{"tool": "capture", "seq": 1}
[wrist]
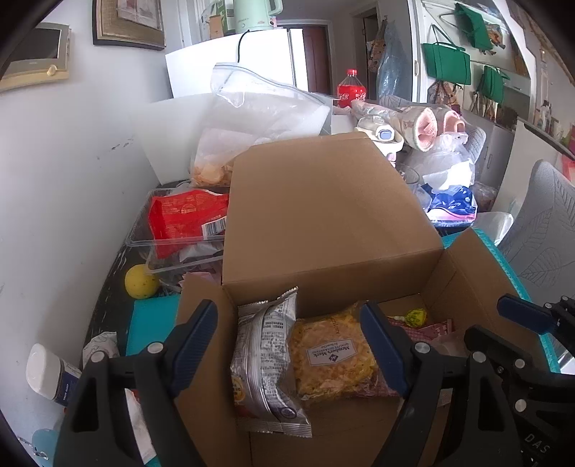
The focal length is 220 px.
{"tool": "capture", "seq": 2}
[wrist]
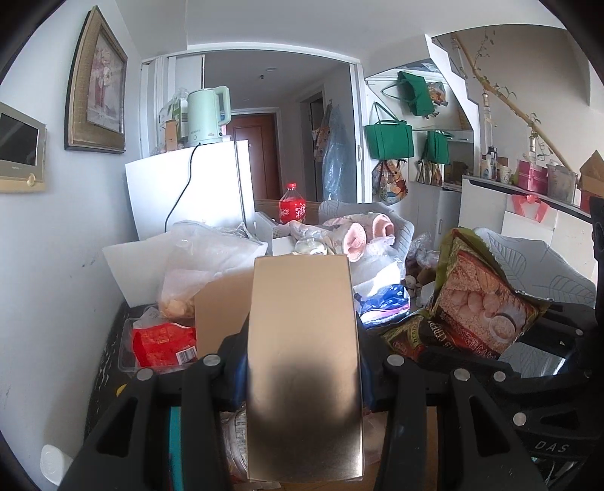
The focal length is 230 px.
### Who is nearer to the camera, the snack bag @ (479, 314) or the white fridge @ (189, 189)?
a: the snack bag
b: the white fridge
a

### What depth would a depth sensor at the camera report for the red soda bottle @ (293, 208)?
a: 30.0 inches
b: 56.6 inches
a

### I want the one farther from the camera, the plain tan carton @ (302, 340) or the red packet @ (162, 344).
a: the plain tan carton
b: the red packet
b

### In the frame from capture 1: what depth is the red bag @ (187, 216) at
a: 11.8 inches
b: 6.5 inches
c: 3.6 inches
a

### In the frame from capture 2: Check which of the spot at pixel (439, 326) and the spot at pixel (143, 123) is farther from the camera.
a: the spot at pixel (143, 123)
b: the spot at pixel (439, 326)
a

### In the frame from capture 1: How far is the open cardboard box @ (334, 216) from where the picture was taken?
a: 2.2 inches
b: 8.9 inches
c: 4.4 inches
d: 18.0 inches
b

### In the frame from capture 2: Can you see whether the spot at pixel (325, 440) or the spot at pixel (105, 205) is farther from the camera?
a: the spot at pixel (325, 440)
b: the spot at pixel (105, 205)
b

